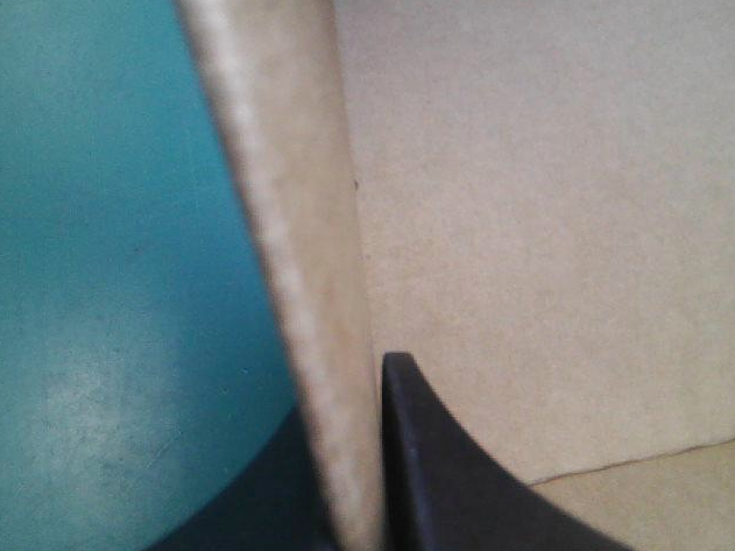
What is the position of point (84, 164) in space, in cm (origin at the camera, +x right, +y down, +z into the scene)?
(-13.9, -5.5, 28.2)

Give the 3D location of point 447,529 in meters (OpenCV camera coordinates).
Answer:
(0.008, 0.027, 0.063)

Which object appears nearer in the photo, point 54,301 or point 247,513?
point 247,513

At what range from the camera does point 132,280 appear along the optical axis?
281 mm

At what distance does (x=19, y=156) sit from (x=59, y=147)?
20 mm

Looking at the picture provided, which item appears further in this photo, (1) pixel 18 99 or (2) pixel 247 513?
(1) pixel 18 99

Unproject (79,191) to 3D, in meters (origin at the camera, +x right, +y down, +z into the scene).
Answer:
(-0.141, -0.041, 0.282)

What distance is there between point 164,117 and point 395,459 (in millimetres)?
243

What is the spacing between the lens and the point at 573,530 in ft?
0.203

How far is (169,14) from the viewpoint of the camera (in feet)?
0.937

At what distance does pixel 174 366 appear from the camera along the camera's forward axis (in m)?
0.280

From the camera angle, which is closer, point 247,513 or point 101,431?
point 247,513

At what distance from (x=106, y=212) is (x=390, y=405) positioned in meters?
0.233

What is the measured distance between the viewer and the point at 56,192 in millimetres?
281

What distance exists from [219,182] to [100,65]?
0.084 meters

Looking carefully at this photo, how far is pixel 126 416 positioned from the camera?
279 millimetres

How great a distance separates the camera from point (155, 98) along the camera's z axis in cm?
28.3

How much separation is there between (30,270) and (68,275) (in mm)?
18

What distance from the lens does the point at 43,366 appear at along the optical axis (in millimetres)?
279

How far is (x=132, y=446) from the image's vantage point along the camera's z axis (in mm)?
279

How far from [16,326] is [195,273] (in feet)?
0.287
